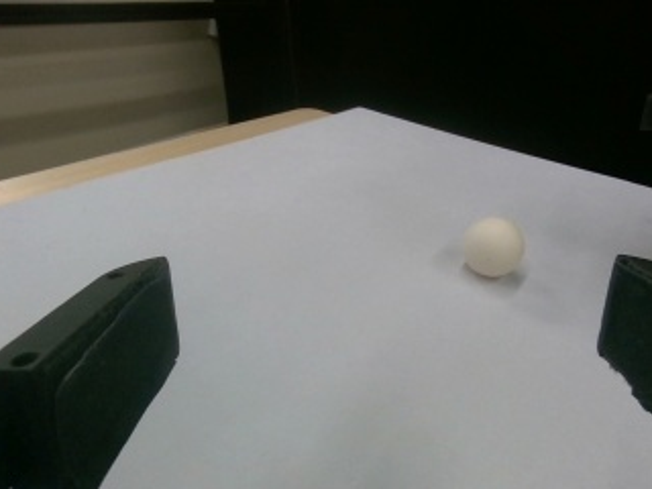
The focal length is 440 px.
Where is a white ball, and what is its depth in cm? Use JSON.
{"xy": [494, 243], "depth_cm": 28.4}
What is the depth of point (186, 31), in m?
1.582
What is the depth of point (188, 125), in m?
1.732
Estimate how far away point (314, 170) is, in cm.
44.1
